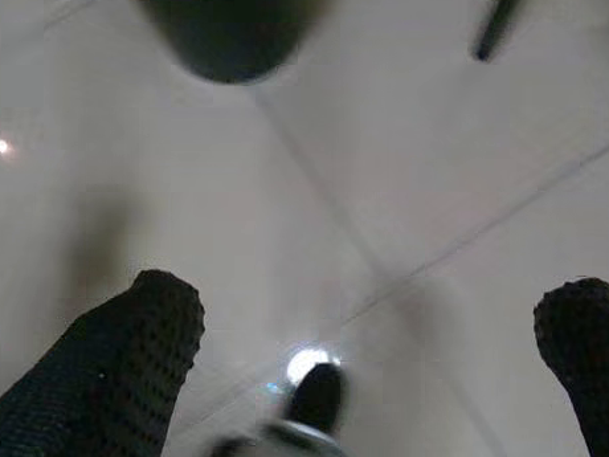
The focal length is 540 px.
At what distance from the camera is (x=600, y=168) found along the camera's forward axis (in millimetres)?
697

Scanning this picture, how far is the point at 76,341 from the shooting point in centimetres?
7.3

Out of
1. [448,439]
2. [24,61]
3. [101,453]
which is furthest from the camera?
[24,61]

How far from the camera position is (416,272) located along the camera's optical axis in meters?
0.663

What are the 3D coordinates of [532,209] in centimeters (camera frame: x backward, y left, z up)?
(-66.7, -29.1, 2.4)

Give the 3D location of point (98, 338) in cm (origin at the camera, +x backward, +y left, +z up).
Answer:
(-7.3, 2.7, -1.5)

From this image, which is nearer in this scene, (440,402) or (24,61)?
(440,402)

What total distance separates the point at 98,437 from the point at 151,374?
17 mm

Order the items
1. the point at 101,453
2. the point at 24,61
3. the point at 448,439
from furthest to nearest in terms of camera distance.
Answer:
the point at 24,61, the point at 448,439, the point at 101,453

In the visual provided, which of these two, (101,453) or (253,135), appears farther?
(253,135)

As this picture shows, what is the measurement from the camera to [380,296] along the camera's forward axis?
651 mm

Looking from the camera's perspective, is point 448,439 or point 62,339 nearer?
point 62,339

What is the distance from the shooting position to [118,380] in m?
0.070

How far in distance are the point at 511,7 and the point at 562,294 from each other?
67.9 centimetres

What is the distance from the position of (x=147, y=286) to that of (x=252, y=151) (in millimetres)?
651

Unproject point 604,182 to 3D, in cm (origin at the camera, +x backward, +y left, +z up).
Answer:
(-69.1, -40.0, 6.2)

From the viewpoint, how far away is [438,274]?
664 millimetres

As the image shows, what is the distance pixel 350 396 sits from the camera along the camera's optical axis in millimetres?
639

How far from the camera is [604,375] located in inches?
3.10

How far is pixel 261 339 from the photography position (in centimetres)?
66.5

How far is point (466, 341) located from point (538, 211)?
0.630 ft

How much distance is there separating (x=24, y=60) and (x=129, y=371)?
0.938 m

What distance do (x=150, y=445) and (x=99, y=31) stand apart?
88.5cm
